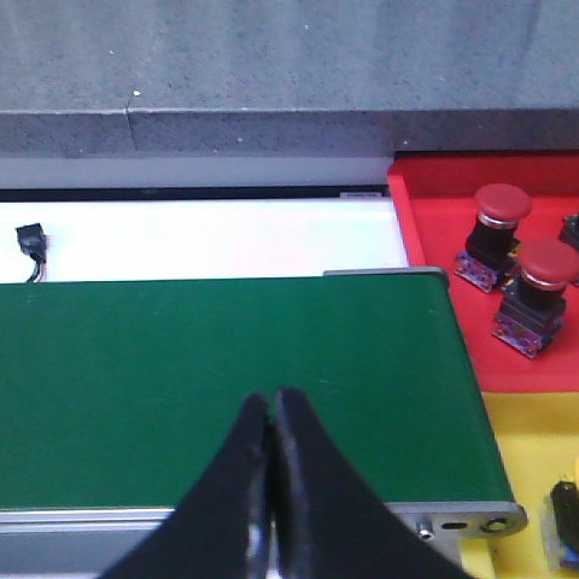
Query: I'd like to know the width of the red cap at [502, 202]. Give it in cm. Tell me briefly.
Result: The physical width of the red cap at [502, 202] comes out to 3.6 cm.
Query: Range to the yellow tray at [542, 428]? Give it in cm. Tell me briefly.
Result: In this image, the depth of the yellow tray at [542, 428] is roughly 36.4 cm.
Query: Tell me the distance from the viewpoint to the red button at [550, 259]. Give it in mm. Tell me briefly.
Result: The red button at [550, 259] has a depth from the camera of 367 mm.
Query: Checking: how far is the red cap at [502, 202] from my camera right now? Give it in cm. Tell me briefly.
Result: From the viewpoint of this photo, the red cap at [502, 202] is 41.1 cm away.
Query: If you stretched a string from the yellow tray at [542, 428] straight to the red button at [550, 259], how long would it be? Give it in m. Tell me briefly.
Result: distance from the yellow tray at [542, 428] to the red button at [550, 259] is roughly 0.103 m
